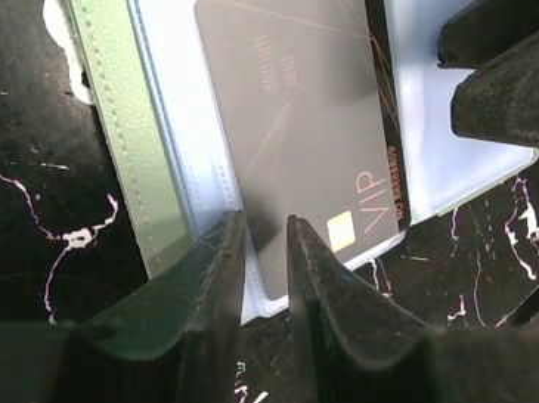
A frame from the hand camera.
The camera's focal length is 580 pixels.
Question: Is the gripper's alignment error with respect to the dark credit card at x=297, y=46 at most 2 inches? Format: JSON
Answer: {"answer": true}

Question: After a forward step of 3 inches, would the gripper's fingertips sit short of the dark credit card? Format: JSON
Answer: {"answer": false}

